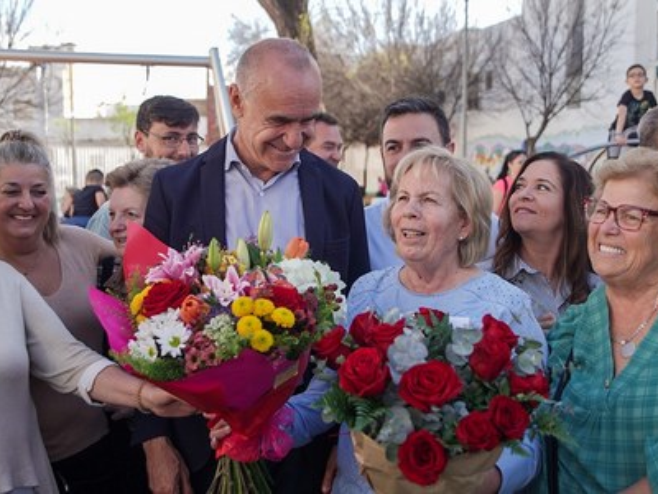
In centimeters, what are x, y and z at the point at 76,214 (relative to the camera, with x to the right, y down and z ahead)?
(-229, -29, 734)

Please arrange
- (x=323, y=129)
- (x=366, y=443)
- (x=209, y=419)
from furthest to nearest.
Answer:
(x=323, y=129)
(x=209, y=419)
(x=366, y=443)

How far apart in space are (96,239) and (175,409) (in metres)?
1.39

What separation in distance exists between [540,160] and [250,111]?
4.66 feet

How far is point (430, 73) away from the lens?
2967 cm

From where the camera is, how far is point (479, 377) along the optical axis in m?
1.97

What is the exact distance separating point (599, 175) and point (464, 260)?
1.82 ft

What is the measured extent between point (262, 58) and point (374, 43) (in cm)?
2748

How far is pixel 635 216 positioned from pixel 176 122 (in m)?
3.73

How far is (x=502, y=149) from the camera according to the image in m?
32.3

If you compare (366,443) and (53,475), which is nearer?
(366,443)

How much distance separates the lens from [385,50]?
1157 inches

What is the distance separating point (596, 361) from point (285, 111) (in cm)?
146

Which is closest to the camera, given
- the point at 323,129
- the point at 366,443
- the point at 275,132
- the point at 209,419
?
the point at 366,443

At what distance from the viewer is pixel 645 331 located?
8.19 ft

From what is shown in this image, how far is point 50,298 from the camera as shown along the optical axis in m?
3.32

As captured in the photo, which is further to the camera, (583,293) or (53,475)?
(583,293)

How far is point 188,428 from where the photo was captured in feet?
9.90

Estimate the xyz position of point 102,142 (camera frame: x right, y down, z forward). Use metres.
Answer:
(-8.65, -4.00, 30.98)

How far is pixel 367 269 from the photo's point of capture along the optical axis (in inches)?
135

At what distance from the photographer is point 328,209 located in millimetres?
3305

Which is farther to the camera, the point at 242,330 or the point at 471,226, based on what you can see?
the point at 471,226

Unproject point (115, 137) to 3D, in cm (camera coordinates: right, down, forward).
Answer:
(-932, -479, 3541)
